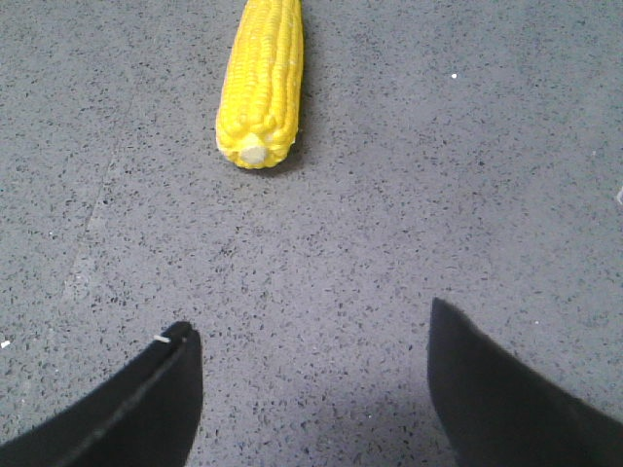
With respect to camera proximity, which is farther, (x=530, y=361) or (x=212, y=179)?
(x=212, y=179)

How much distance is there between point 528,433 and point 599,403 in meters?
0.196

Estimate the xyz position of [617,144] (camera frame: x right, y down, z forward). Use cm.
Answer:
(19.9, -5.0, 31.2)

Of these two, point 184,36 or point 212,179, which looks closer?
point 212,179

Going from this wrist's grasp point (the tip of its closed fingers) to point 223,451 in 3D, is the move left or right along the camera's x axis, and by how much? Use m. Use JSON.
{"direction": "left", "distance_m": 0.041}

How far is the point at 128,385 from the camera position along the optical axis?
84 millimetres

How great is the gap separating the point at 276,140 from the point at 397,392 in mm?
148

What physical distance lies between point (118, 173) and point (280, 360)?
15.8 cm

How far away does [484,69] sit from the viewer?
351 millimetres

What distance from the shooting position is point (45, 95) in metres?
0.339

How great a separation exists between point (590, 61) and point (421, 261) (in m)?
0.218

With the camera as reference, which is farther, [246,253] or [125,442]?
[246,253]

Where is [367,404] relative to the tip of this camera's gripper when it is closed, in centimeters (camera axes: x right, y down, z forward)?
(2.5, 5.4, 11.1)

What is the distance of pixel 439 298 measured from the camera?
0.255 metres

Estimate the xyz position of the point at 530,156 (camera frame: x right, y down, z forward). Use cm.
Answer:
(14.1, -4.2, 30.7)

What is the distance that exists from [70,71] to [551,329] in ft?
1.167

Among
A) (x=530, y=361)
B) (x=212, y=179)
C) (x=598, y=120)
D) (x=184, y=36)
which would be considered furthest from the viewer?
(x=184, y=36)

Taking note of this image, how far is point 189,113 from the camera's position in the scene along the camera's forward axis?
33.0 centimetres

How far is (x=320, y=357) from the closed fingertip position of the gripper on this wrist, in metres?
0.128

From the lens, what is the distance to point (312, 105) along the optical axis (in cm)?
33.3

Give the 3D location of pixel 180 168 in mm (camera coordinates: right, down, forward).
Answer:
(-81, -34, 304)

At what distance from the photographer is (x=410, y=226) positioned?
0.280 meters

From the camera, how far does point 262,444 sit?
0.219 meters

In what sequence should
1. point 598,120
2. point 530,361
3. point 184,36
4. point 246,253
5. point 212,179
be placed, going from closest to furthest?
point 530,361, point 246,253, point 212,179, point 598,120, point 184,36

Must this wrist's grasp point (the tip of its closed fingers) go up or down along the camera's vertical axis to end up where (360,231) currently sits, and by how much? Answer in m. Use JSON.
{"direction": "up", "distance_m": 0.027}

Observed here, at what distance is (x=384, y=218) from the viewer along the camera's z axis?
0.928 feet

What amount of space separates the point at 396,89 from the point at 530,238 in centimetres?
13.9
